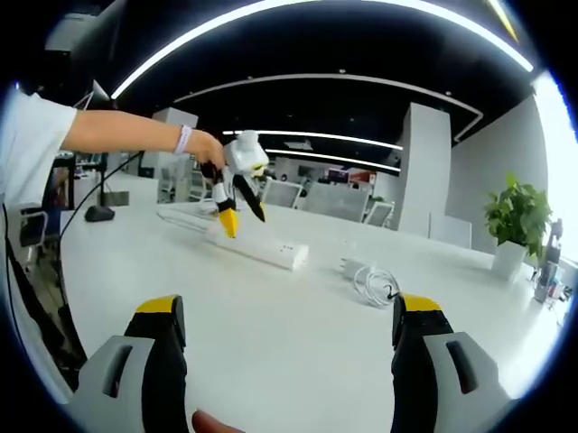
Query: Camera distance of the charger at column 354, row 267?
a: 135.7cm b: 63.9cm c: 30.1cm d: 14.2cm
Result: c
Query: depth from camera for the spot at pixel column 249, row 143
a: 79.4cm b: 51.7cm c: 122.1cm d: 33.6cm
Result: d
Query: Out of the white desk at column 271, row 334 and the power strip at column 260, row 251, which one is the farther away?
a: the power strip b: the white desk
Result: a
Query: What's the distance to the spot at pixel column 394, row 179 from the camera position?
a: 293.7cm b: 425.1cm
Result: b
Query: I'd like the distance from the camera to the spot at pixel column 153, row 170.
a: 369.8cm b: 616.7cm
Result: a
Query: What depth does the camera see the spot at pixel column 318, row 194 at?
a: 65.9cm b: 15.0cm c: 138.3cm d: 31.4cm
Result: c
